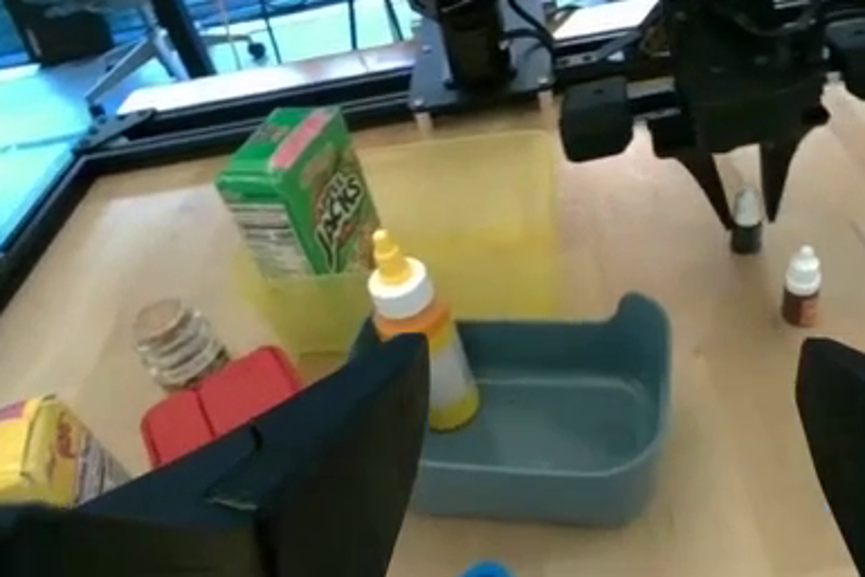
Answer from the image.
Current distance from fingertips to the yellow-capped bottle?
232 mm.
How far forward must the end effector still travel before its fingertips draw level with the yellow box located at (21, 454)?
114 mm.
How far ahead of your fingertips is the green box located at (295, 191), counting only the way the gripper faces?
270 mm.
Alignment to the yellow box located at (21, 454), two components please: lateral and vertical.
194 mm left / 101 mm down.
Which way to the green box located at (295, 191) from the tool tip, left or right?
Left.
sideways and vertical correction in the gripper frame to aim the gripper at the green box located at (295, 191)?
141 mm left / 50 mm down.
